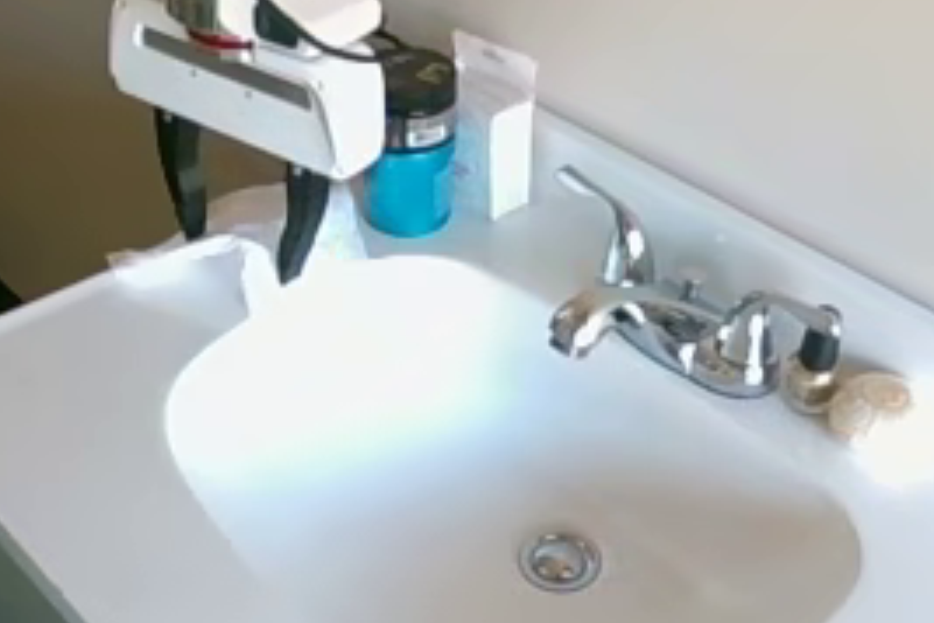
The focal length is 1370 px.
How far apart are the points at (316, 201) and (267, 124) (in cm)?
6.3
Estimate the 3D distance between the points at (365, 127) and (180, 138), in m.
0.15
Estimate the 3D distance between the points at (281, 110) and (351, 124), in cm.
5.0
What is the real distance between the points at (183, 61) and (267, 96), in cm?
7.0
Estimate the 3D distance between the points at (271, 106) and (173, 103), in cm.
8.7
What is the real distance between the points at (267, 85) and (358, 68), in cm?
6.2
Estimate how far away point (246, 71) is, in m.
0.82
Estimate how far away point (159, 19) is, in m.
0.84
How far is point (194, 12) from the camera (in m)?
0.79
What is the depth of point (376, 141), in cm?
81.9
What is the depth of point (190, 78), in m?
0.85
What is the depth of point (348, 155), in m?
0.80
